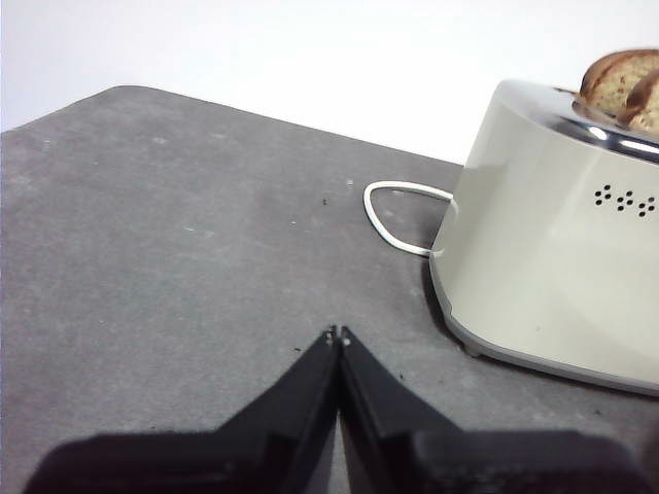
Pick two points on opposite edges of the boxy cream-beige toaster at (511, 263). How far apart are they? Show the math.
True size ≈ 20.1 cm
Edges: (511, 81), (511, 362)
Size in the image = 362 - 81 = 281 px
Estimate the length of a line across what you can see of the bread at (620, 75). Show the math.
True size ≈ 3.1 cm
Edges: (600, 59), (633, 86)
Size in the image = sqrt((633 - 600)^2 + (86 - 59)^2) = 43 px
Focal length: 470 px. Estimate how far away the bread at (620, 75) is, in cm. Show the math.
Distance = focal length * true size / size in the image = 470 * 3.1 / 43 = 33.9 cm
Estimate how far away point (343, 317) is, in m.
0.354
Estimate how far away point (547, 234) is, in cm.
28.8
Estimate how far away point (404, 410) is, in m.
0.085
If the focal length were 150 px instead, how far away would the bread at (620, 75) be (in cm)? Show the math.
Distance = focal length * true size / size in the image = 150 * 3.1 / 43 = 10.8 cm
